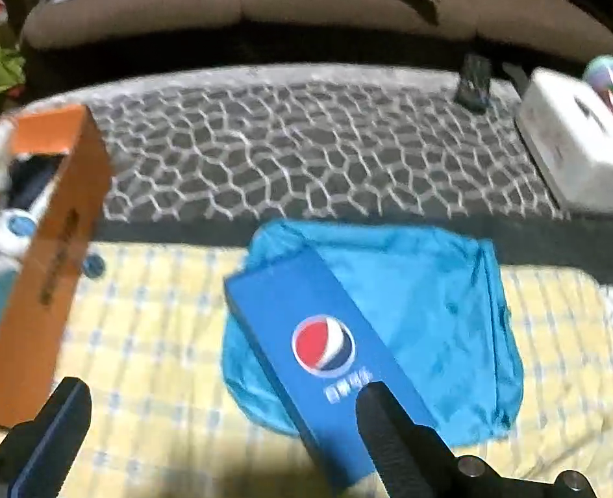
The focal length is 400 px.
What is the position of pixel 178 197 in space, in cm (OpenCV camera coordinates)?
(-12.6, -5.3, 38.2)

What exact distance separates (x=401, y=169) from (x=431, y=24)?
2.295 ft

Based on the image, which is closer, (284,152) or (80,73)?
(284,152)

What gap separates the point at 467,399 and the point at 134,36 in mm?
1039

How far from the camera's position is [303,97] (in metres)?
0.492

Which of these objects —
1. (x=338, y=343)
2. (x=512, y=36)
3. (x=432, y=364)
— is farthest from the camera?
(x=512, y=36)

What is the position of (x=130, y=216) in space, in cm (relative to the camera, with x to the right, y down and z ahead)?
(-17.1, -3.4, 36.5)

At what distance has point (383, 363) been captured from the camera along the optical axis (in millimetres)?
256

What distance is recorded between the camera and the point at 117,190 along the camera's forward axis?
0.384 meters

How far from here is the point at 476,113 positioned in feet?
1.645

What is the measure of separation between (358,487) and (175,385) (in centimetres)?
15.2

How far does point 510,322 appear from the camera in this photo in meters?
0.319

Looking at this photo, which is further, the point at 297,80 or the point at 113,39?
the point at 113,39

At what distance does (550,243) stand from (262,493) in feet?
1.213

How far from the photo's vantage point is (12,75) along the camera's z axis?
93.4 centimetres

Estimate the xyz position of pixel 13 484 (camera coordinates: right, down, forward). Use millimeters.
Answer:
(-54, 46, 52)

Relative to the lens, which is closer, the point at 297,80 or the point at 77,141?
the point at 77,141

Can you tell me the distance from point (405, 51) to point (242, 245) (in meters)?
0.855

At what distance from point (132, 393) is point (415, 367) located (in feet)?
0.704

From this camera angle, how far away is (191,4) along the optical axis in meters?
0.820

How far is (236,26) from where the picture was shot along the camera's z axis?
894 millimetres

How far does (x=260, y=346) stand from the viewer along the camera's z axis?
0.255 metres

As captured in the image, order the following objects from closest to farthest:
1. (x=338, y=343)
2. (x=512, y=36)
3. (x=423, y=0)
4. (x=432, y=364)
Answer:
(x=338, y=343) → (x=432, y=364) → (x=423, y=0) → (x=512, y=36)
